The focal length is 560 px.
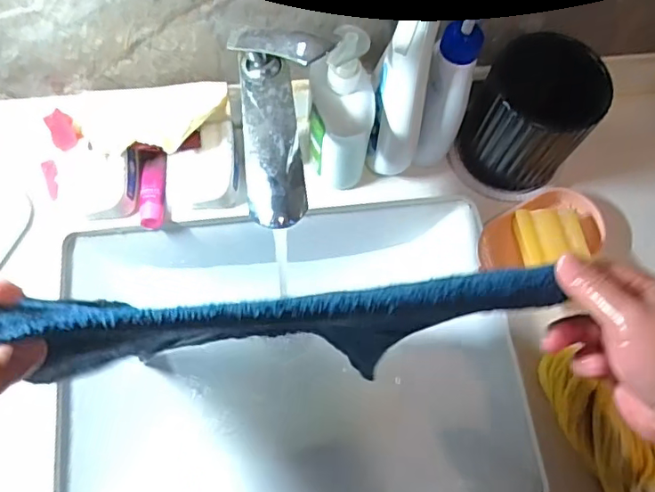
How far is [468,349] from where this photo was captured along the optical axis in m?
0.609

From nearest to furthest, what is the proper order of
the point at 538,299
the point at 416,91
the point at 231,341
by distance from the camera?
the point at 538,299
the point at 416,91
the point at 231,341

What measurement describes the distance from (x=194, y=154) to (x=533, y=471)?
1.530 ft

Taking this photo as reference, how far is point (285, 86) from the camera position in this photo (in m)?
0.480

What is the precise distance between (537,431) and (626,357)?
26.9cm

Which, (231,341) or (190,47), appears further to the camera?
(231,341)

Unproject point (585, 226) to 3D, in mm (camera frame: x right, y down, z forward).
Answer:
(285, -21, 614)

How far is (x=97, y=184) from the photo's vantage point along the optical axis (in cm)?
56.7

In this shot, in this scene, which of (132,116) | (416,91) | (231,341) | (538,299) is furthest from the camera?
(231,341)

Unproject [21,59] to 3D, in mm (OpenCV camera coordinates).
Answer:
(-295, -180, 536)

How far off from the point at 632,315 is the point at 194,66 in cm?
46.3

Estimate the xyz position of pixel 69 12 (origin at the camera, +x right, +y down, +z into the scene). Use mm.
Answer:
(-226, -205, 488)

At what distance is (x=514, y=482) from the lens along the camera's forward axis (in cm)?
55.4

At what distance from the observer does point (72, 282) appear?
60.1 cm

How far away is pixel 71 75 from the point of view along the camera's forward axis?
22.19 inches

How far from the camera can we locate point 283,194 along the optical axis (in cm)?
43.6

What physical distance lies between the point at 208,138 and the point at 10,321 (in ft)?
1.124

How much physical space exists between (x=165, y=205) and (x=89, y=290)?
0.432 ft

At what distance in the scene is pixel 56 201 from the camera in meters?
0.579

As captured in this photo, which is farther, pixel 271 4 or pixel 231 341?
pixel 231 341

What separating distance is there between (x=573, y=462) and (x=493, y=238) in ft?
0.763

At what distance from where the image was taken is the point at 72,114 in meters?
0.585

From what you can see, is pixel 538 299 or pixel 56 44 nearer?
pixel 538 299
